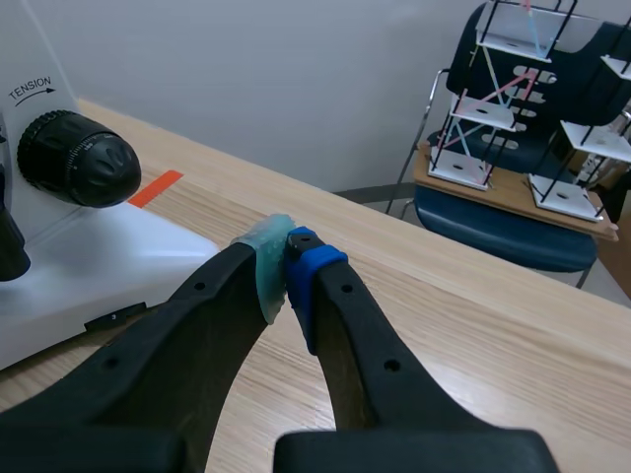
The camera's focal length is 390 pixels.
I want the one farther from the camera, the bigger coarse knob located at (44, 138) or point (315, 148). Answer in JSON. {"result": "point (315, 148)"}
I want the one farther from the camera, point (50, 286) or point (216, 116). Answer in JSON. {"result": "point (216, 116)"}
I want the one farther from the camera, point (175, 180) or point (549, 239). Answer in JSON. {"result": "point (549, 239)"}
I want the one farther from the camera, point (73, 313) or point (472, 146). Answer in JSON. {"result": "point (472, 146)"}
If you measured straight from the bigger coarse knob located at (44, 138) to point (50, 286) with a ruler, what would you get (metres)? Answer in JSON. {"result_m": 0.098}
